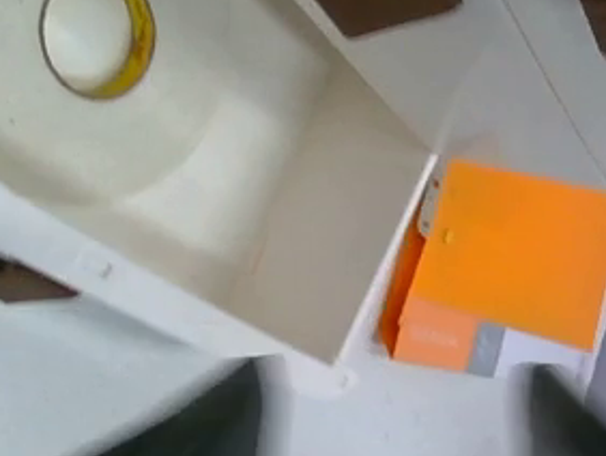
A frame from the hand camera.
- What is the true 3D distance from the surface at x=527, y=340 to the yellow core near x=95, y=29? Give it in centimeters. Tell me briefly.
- The distance from the surface at x=527, y=340 to the yellow core near x=95, y=29 is 39.4 cm.
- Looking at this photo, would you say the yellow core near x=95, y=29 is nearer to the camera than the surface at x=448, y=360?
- Yes.
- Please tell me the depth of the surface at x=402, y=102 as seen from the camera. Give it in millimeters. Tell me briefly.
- The distance from the camera to the surface at x=402, y=102 is 295 mm.
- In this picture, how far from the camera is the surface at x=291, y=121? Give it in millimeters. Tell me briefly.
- The distance between the lens and the surface at x=291, y=121 is 375 mm.
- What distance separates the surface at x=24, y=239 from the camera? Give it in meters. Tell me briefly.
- Along the camera's viewing axis, the surface at x=24, y=239 is 0.215 m out.
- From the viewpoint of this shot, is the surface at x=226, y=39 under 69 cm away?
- Yes.
